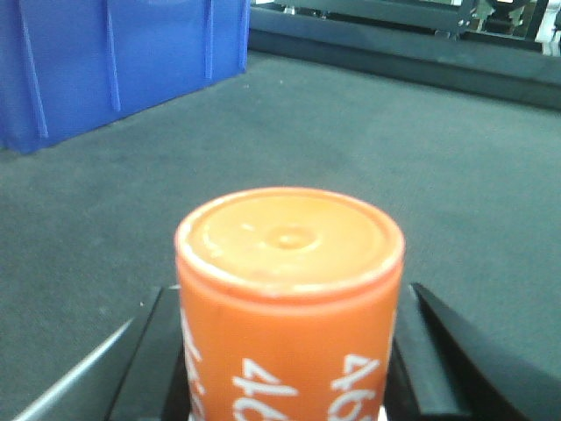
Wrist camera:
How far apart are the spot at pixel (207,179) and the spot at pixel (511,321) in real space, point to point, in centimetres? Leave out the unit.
27.5
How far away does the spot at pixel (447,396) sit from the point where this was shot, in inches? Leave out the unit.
3.0
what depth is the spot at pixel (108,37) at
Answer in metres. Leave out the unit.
0.461
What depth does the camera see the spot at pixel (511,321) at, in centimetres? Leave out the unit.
28.7
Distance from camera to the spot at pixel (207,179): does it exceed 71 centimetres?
no
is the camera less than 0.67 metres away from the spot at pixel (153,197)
yes
